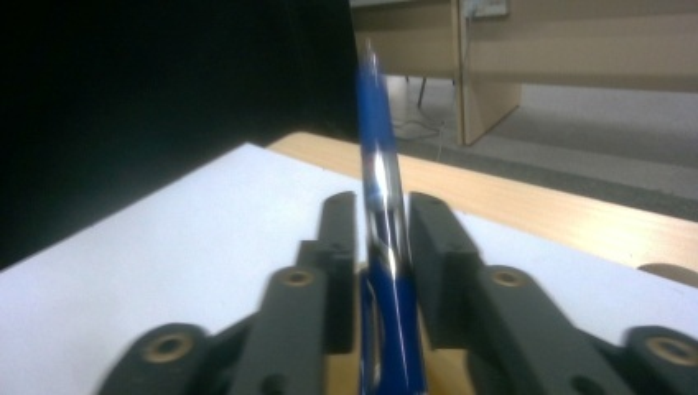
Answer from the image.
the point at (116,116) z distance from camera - 0.844 meters
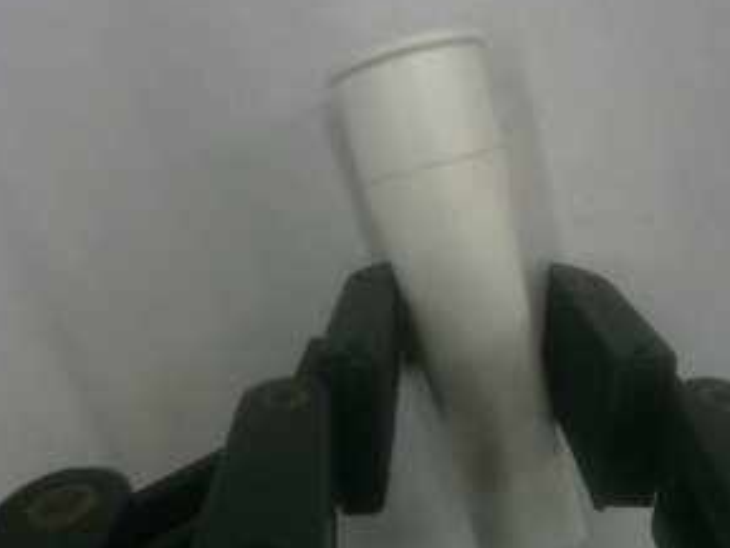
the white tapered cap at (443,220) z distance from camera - 0.077 meters
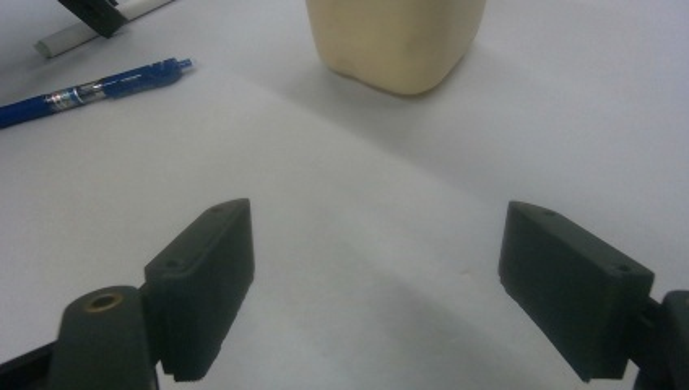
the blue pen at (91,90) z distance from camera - 0.228 meters
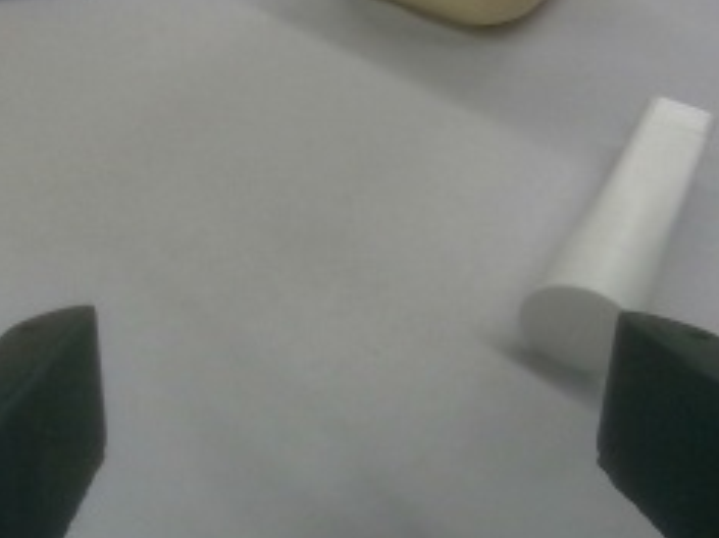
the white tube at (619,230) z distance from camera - 0.163 meters
